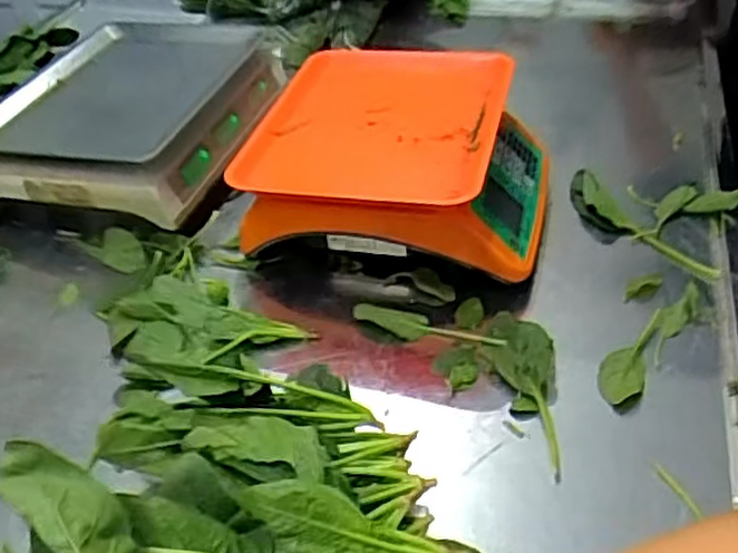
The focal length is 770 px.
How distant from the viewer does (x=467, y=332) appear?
27.05 inches

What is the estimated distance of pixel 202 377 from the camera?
57.0cm

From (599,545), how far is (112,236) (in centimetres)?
56.7

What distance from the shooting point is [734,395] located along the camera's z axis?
24.24 inches

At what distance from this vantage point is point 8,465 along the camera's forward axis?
414 millimetres

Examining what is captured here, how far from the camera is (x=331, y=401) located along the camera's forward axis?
1.899 ft

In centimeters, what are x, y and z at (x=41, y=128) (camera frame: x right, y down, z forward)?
(-39.2, -17.7, 92.0)

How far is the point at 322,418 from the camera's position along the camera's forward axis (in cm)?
57.8

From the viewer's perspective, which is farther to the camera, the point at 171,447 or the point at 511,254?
the point at 511,254

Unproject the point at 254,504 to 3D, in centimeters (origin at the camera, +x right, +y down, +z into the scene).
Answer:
(-7.1, 14.2, 47.7)

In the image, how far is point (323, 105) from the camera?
0.794 metres

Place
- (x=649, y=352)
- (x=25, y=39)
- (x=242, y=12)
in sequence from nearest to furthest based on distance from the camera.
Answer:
(x=649, y=352) < (x=25, y=39) < (x=242, y=12)

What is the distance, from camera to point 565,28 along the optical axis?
1198mm

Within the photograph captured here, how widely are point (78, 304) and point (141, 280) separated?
8.0 centimetres

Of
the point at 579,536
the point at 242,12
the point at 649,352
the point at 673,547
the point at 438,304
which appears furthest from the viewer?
the point at 242,12

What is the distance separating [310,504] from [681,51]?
105.3cm

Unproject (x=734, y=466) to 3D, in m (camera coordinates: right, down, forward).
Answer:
(0.269, 0.140, 0.565)

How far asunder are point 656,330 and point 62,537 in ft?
1.661

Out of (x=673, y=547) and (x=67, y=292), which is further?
(x=67, y=292)

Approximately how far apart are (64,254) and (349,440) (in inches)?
17.49

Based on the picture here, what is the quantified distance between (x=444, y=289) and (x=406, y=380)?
0.381 feet

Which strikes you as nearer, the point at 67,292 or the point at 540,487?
the point at 540,487

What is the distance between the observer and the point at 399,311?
709 millimetres
